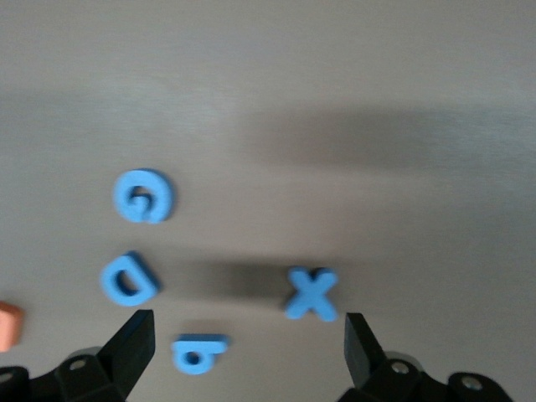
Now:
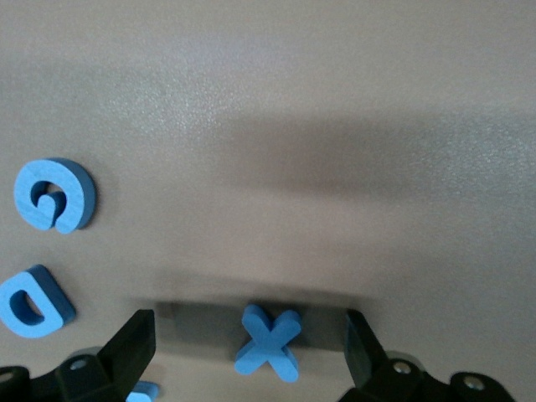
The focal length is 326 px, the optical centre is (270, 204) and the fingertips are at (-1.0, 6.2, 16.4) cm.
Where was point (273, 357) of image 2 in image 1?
[316, 304]
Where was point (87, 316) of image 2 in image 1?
[172, 287]
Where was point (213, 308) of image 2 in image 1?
[266, 270]
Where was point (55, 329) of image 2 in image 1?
[149, 298]
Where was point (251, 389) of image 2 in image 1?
[301, 330]
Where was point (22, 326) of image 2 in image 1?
[123, 297]
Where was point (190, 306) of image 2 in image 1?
[248, 270]
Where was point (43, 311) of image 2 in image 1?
[138, 284]
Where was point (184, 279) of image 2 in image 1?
[242, 251]
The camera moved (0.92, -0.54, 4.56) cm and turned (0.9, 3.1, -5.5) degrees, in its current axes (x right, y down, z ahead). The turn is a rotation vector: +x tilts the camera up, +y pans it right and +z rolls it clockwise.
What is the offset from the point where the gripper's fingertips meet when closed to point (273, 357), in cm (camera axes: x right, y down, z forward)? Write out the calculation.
In image 1: (316, 304)
Lens distortion: small
Without the rotation = (316, 304) rotated by (-0.9, -3.1, 5.5) degrees = (288, 312)
Parallax in y = 312 - 357 = -45 px
Pixels from centre = 312 - 204 = 108 px
Depth = (focal length * move down - pixels from centre * move ahead) / parallax = (326 * (-0.54) - 108 * 4.56) / (-45) = (-176.04 - 492.48) / (-45) = -668.52 / (-45) = 14.9 cm
Right of the camera = (x - centre x) * depth / focal length = (273 - 270) * 14.9 / 326 = 0.1 cm
Down from the camera = (y - centre y) * depth / focal length = (357 - 204) * 14.9 / 326 = 7.0 cm
Offset = (right, down, depth) - fingertips = (0.1, 7.0, 14.9) - (-1.0, 6.2, 16.4) = (1.1, 0.8, -1.5) cm
Between the fingers? yes
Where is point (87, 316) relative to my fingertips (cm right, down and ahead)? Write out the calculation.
In image 1: (172, 287)
Lens distortion: small
Without the rotation = (172, 287) rotated by (-0.9, -3.1, 5.5) degrees = (144, 283)
Parallax in x = 144 - 87 = 57 px
Pixels from centre = 144 - 270 = -126 px
Depth = (focal length * move right - pixels from centre * move ahead) / parallax = (326 * 0.92 - (-126) * 4.56) / 57 = (299.92 - (-574.56)) / 57 = 874.48 / 57 = 15.3 cm
Right of the camera ~ -8.7 cm
Down from the camera ~ 5.4 cm
Offset = (right, down, depth) - fingertips = (-8.7, 5.4, 15.3) - (-1.0, 6.2, 16.4) = (-7.7, -0.8, -1.1) cm
Between the fingers? no
